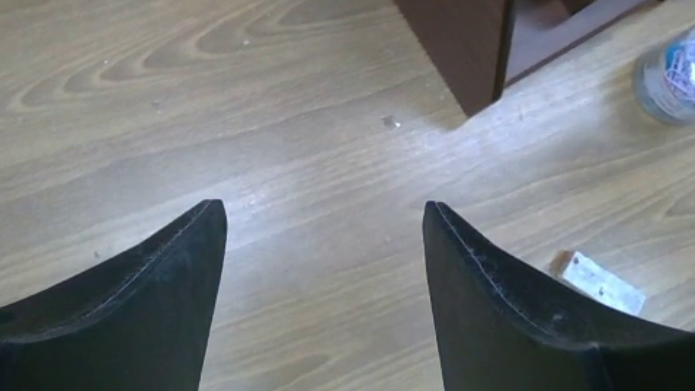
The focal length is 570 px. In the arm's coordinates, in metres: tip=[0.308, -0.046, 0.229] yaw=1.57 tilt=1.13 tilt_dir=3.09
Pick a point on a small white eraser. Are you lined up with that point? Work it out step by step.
Small white eraser: at (577, 272)
Where the gripper would land if it went straight down: (299, 255)
Offset right in the image ~ 0.176 m
Offset up in the image ~ -0.011 m
Image right, in the arm's axes = (cos(yaw), sin(yaw)) = (cos(1.57), sin(1.57)) = (0.001, 1.000)
Image up, in the arm's axes = (-sin(yaw), cos(yaw)) = (-1.000, 0.001)
Move = offset right * image right + offset up * image up = 0.176 * (0.001, 1.000) + (-0.011) * (-1.000, 0.001) = (0.011, 0.176) m
Target = tip + move = (0.308, -0.046) + (0.011, 0.176) = (0.319, 0.130) m
Length of the move = sqrt(0.011**2 + 0.176**2) = 0.176 m
Lined up (within 0.02 m)? 0.176 >= 0.02, so no
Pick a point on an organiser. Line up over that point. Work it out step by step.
Organiser: at (493, 7)
Where the gripper would land if it went straight down: (299, 255)
Offset right in the image ~ 0.093 m
Offset up in the image ~ 0.118 m
Image right, in the arm's axes = (cos(yaw), sin(yaw)) = (cos(1.57), sin(1.57)) = (0.001, 1.000)
Image up, in the arm's axes = (-sin(yaw), cos(yaw)) = (-1.000, 0.001)
Move = offset right * image right + offset up * image up = 0.093 * (0.001, 1.000) + 0.118 * (-1.000, 0.001) = (-0.118, 0.093) m
Target = tip + move = (0.308, -0.046) + (-0.118, 0.093) = (0.190, 0.047) m
Length of the move = sqrt((-0.118)**2 + 0.093**2) = 0.150 m
Lined up to begin with (within 0.02 m)? 0.150 >= 0.02, so no
